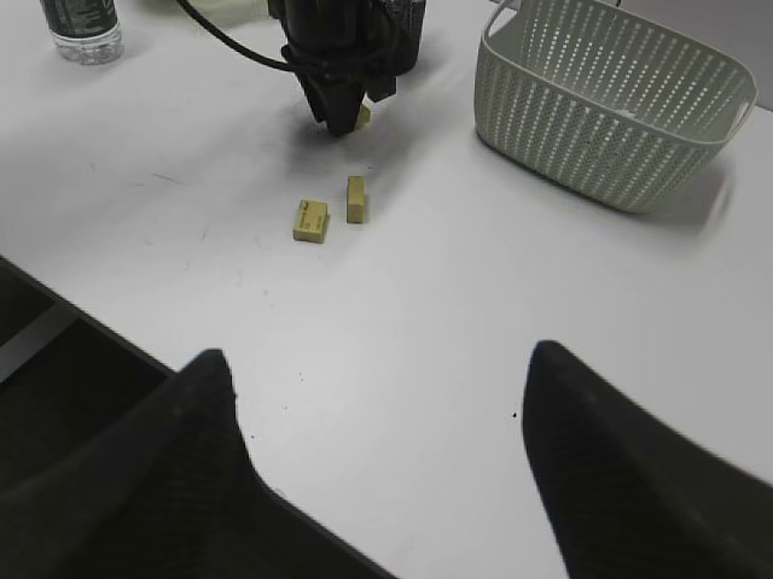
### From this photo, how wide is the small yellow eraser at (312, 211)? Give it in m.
0.022 m

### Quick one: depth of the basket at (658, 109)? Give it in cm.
53.9 cm

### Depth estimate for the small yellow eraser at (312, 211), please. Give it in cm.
43.5 cm

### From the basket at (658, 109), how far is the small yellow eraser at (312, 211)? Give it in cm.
33.3 cm

